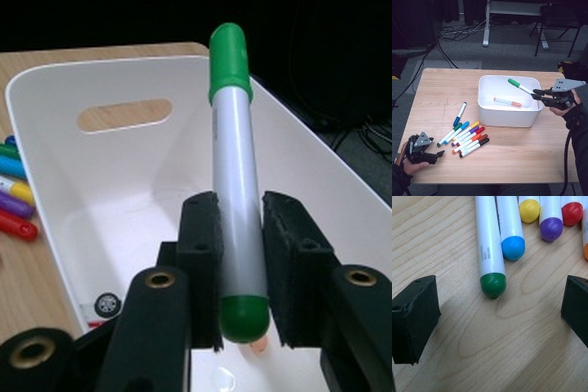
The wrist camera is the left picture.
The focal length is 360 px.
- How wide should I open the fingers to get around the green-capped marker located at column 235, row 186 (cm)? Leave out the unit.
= 1.4
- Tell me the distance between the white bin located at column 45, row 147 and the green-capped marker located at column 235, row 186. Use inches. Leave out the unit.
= 8.4
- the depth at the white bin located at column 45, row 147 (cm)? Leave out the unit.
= 26.9
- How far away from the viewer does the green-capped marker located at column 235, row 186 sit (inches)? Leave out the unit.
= 4.2
